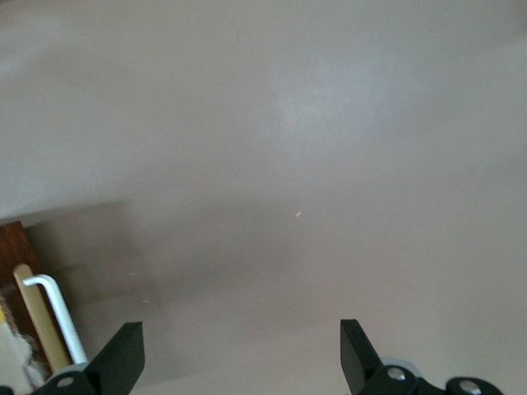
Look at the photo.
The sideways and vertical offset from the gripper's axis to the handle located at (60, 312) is 26.4 centimetres left and 11.9 centimetres down.
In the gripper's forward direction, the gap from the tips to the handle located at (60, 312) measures 27.8 centimetres.
